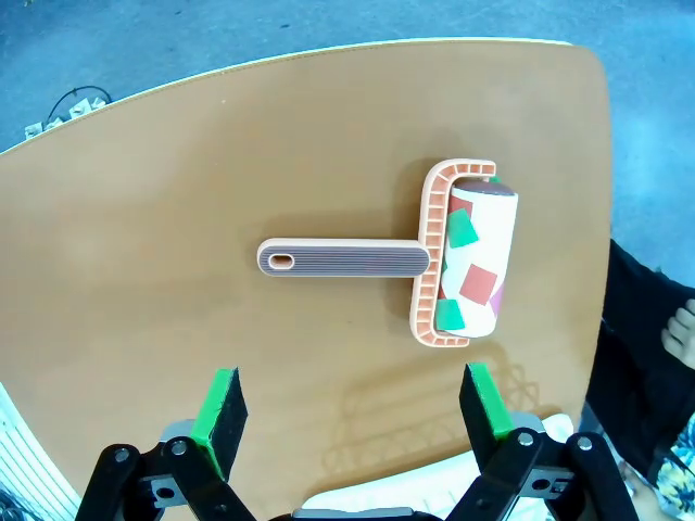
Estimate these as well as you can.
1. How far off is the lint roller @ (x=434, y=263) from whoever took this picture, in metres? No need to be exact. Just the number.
0.26
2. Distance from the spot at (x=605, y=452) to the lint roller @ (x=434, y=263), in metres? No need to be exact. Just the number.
0.19
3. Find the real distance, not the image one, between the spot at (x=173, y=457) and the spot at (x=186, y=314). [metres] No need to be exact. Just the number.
0.20
